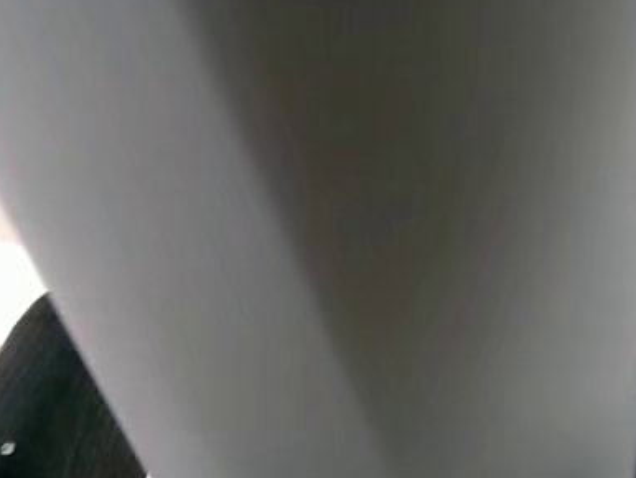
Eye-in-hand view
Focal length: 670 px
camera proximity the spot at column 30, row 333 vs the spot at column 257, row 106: The spot at column 257, row 106.
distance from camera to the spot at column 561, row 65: 51 mm.
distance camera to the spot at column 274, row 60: 46 mm.
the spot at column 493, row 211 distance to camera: 54 mm.
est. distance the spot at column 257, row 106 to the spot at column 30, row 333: 38 mm.
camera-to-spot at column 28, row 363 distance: 65 mm.
